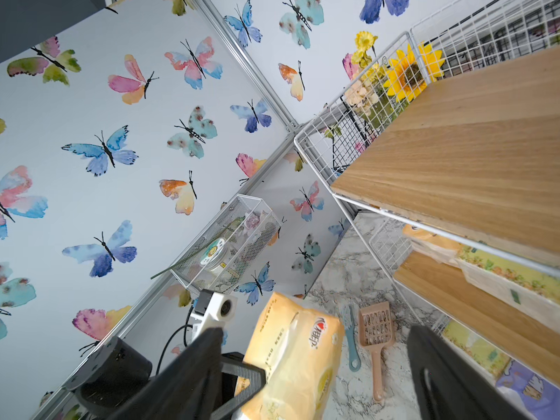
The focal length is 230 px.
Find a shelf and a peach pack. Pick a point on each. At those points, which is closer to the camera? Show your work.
Shelf: at (499, 145), depth ≈ 15.9 cm
Peach pack: at (296, 363), depth ≈ 24.5 cm
Compare the depths: 15.9 < 24.5
Closer to the camera: shelf
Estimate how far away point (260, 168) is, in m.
0.774
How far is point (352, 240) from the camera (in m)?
0.868
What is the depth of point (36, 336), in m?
0.509
